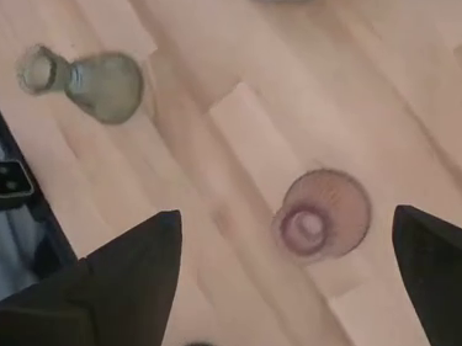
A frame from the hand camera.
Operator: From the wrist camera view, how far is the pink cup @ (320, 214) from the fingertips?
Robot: 0.131 m
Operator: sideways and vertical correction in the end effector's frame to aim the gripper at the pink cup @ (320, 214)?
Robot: right by 0.029 m, down by 0.060 m
